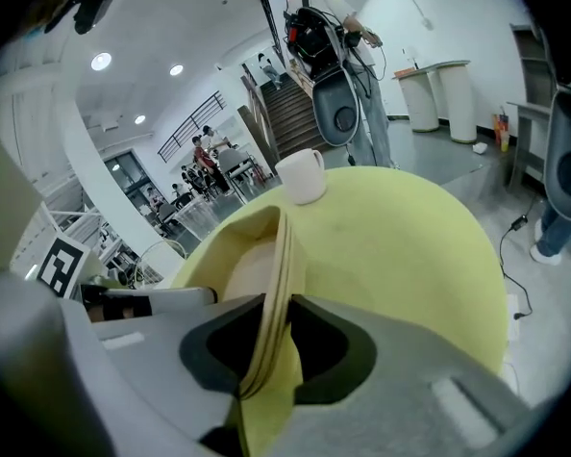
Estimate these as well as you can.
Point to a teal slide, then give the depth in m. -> I can't spot any teal slide.
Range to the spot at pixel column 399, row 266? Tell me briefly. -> The camera is 0.118 m from the spot at pixel column 399, row 266.
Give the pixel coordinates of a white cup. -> column 302, row 174
